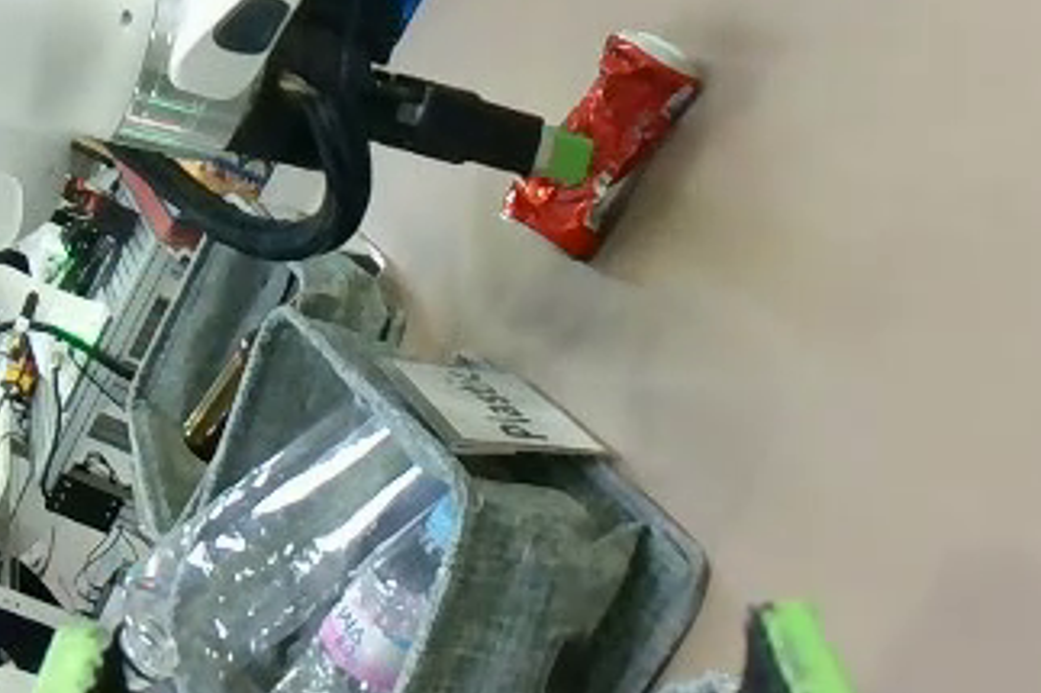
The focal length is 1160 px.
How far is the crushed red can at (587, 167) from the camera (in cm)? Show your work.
Real size: about 12.0 cm
Endpoints: (545, 234), (667, 44)
Size in the image = sqrt((667 - 545)^2 + (234 - 44)^2) = 226 px
Depth = focal length * real size / size in the image = 1160 * 12.0 / 226 = 61.6 cm
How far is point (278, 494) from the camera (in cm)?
67.5
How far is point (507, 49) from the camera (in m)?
0.84
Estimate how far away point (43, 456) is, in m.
2.55
